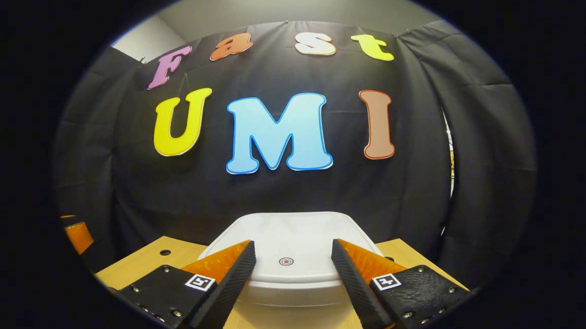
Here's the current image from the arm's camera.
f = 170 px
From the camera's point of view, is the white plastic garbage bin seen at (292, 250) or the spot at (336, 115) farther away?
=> spot at (336, 115)
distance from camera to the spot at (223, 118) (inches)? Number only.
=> 19.6
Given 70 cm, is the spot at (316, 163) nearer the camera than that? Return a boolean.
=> true
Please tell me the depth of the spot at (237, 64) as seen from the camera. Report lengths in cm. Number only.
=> 50.7
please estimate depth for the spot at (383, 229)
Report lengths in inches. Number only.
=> 20.7
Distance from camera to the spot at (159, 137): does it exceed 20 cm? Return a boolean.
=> true
